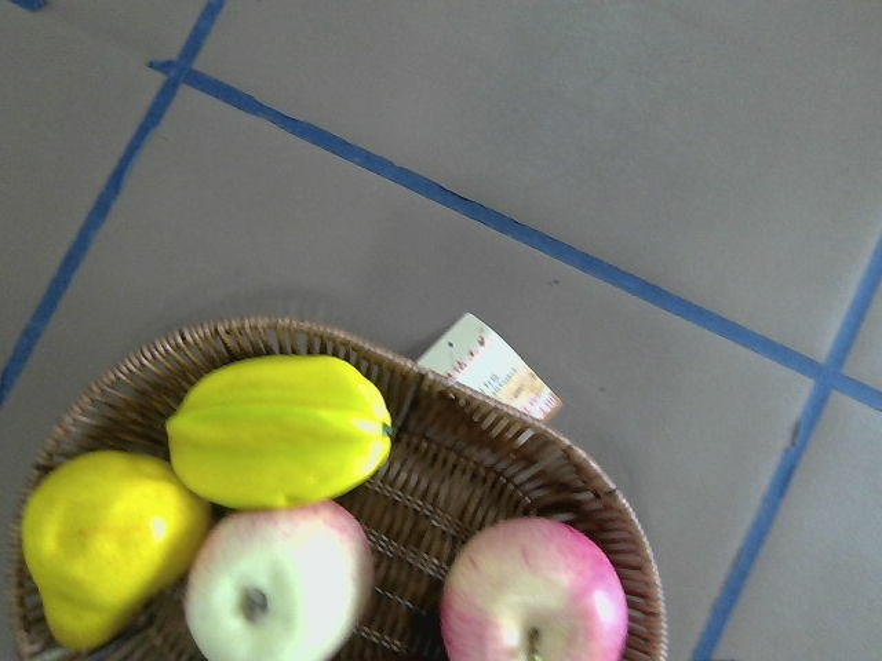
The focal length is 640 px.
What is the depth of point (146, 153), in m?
0.355
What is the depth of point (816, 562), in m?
0.342
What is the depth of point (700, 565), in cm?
34.1
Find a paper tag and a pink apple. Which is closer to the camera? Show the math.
Paper tag: pixel (470, 354), depth ≈ 34.0 cm
Pink apple: pixel (534, 592), depth ≈ 25.8 cm
Depths: 25.8 < 34.0
Closer to the camera: pink apple
